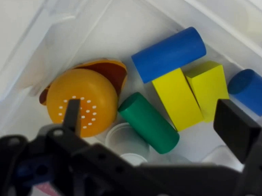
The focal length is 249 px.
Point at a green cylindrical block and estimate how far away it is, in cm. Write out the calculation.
Position in the image: (149, 123)
Edges: (125, 99), (173, 148)
Apparent size = √((173 - 125)² + (148 - 99)²) = 69 px
True size ≈ 6.5 cm
Depth = focal length × true size / apparent size = 249 × 6.5 / 69 = 23.5 cm
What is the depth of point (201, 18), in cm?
23.8
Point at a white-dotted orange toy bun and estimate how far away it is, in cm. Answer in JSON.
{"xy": [85, 92], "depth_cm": 22.7}
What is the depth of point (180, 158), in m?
0.28
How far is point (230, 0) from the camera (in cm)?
23.4
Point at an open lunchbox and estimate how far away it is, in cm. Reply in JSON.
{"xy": [33, 37], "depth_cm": 13.9}
